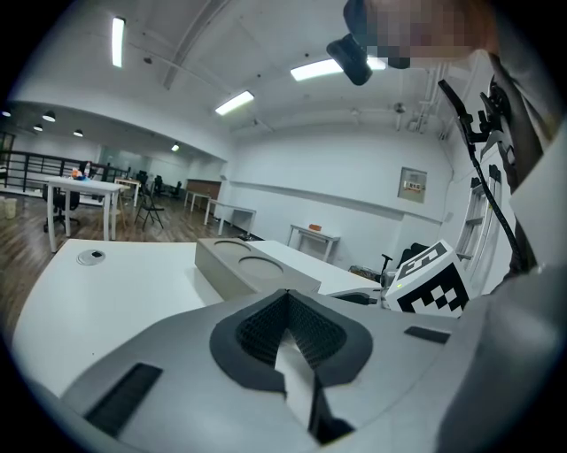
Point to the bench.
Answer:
(107, 301)

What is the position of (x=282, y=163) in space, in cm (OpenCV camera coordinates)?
(-8.4, -152.3, 311.8)

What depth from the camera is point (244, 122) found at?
133.28 inches

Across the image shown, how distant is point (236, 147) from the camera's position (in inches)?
165.71

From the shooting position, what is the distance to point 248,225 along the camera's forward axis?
3.70 meters

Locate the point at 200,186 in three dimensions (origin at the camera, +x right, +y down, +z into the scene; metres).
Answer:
(-3.807, -1.746, 5.309)

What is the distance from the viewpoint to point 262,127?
330.9cm

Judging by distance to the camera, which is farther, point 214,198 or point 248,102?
point 214,198

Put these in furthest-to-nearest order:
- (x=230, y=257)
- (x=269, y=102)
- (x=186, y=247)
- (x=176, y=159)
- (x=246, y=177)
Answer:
(x=176, y=159), (x=246, y=177), (x=269, y=102), (x=186, y=247), (x=230, y=257)

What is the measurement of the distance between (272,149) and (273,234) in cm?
229.6

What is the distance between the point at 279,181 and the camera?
3.13 meters

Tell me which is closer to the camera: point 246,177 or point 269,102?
point 269,102

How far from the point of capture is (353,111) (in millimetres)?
1748

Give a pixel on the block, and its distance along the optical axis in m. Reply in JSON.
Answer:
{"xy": [238, 274], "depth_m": 0.176}

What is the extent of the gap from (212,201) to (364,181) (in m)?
3.52

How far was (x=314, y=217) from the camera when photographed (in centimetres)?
268.8

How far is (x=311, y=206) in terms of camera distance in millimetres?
2738

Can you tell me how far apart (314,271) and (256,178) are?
356.1 cm

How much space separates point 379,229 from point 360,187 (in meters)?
0.82
